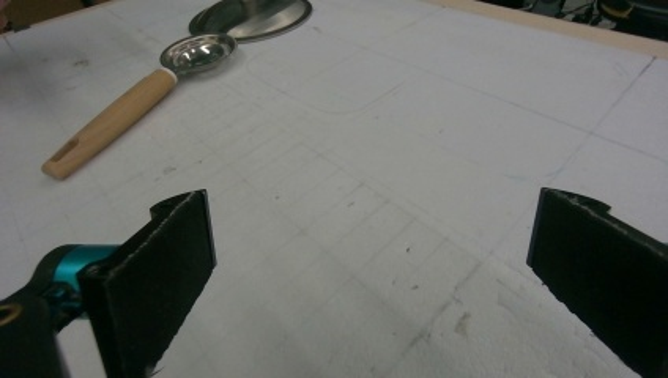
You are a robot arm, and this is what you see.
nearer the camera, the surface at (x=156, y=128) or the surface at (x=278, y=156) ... surface at (x=278, y=156)
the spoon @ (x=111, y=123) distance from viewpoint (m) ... 0.254
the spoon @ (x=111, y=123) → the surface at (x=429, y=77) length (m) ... 0.251
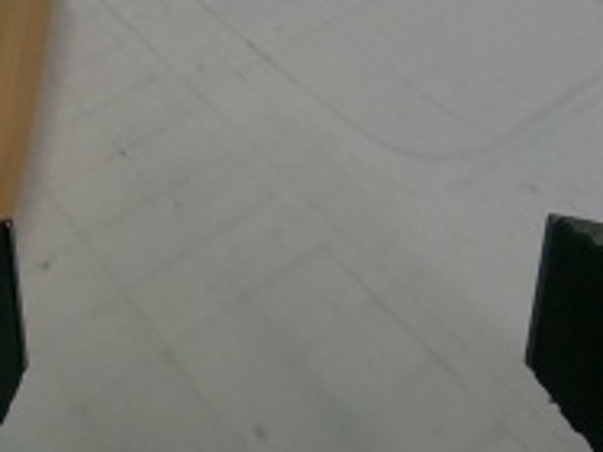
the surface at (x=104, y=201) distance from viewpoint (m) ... 0.185
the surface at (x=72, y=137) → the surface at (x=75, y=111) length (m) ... 0.010
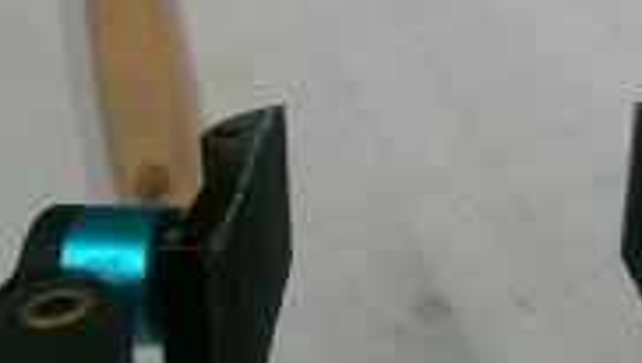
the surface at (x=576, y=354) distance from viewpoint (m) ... 0.169
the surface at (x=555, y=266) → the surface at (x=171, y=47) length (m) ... 0.122
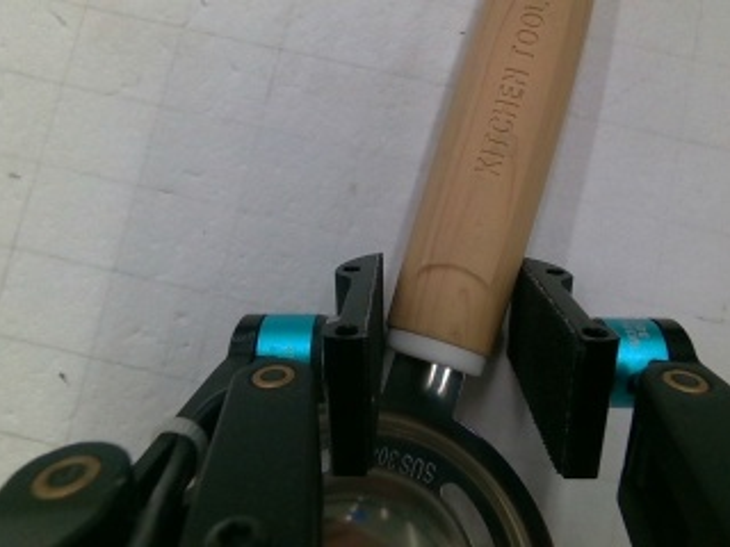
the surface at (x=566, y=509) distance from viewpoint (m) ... 0.105
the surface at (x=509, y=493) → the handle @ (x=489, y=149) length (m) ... 0.059
